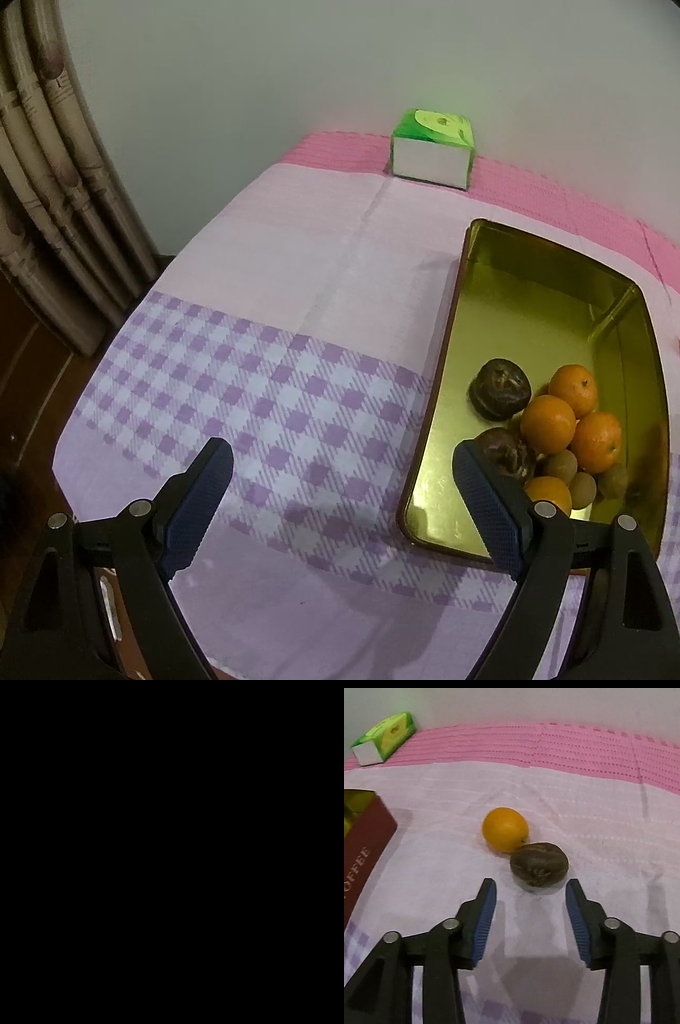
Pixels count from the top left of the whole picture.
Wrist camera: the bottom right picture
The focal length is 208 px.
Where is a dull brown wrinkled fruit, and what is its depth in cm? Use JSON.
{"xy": [539, 867], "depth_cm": 13.4}
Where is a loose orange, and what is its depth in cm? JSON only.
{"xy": [506, 829], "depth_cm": 15.8}
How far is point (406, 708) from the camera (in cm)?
35.4
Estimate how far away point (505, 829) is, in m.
0.16
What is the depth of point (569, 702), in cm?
30.1
